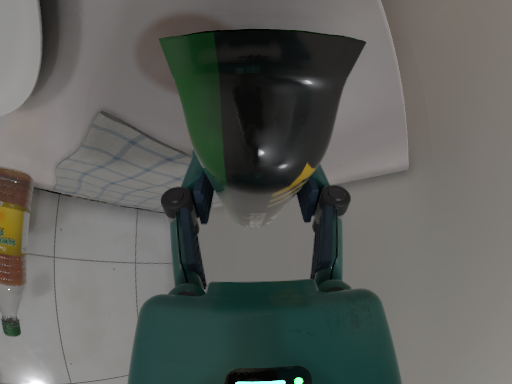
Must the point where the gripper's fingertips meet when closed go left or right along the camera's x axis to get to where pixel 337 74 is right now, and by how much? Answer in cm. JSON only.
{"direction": "right", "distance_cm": 2.5}

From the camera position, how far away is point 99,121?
147 mm

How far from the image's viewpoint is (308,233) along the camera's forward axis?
370 mm

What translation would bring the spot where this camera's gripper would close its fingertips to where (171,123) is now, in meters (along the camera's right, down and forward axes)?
(-0.068, -0.044, 0.034)

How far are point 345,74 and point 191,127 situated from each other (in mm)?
49

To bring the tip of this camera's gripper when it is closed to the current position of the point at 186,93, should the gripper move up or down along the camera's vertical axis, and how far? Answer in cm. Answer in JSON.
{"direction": "up", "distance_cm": 1.7}

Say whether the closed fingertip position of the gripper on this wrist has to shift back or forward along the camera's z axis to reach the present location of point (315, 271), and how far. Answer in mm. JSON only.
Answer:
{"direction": "back", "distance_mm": 51}

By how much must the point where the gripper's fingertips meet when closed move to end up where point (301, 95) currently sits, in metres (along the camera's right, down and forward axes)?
(0.014, -0.016, -0.076)

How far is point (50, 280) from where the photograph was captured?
30.3cm

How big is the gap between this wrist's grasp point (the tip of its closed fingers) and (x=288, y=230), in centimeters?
27.6

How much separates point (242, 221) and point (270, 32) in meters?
0.122

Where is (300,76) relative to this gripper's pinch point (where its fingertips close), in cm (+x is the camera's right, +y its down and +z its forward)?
(1.3, -2.1, -7.8)

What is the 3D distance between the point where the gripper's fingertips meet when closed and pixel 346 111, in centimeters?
9.0

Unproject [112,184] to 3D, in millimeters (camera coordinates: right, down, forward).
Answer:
(-230, -12, 313)

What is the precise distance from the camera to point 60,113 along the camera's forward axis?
0.129 metres

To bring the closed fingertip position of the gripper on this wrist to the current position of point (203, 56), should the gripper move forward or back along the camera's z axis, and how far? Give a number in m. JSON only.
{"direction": "back", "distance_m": 0.086}

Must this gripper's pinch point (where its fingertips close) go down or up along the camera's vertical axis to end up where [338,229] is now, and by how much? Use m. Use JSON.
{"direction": "down", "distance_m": 0.028}

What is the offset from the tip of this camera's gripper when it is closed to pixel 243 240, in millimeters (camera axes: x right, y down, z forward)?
(-25, 110, 316)

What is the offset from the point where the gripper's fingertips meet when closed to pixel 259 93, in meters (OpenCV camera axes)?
(0.002, -0.016, -0.076)

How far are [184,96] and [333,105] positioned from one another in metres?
0.045
